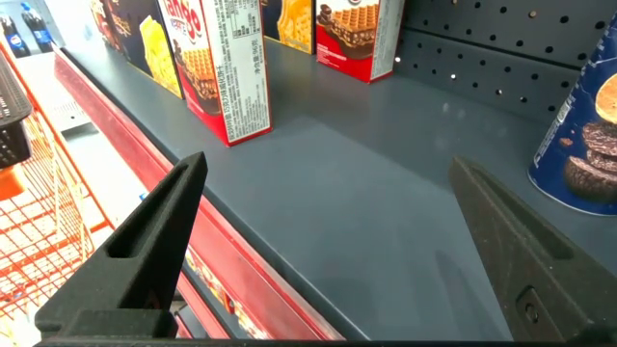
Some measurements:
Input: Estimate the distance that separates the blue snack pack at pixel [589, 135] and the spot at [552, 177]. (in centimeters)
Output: About 4.4 centimeters, straight-line.
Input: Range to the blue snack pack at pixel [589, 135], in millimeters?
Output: Roughly 227 millimeters from the viewpoint.
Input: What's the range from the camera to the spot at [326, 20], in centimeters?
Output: I'd say 41.5 centimeters.
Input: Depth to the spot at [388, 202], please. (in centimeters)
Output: Estimated at 25.3 centimeters.
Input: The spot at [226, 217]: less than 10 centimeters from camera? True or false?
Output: false
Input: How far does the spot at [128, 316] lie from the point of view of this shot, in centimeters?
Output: 6.1 centimeters or so.
